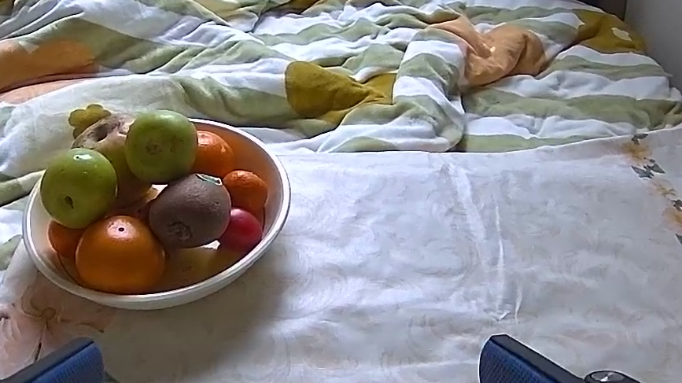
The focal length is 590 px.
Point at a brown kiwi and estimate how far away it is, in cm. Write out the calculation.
Position in the image: (187, 215)
Edges: (153, 231), (227, 194)
Apparent size = √((227 - 153)² + (231 - 194)²) = 83 px
Actual size ≈ 5.3 cm
Depth = focal length × actual size / apparent size = 590 × 5.3 / 83 = 37.7 cm
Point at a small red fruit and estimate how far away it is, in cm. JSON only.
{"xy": [244, 232], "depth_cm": 39.4}
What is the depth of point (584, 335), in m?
0.36
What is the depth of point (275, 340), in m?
0.36
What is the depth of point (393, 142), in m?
0.71
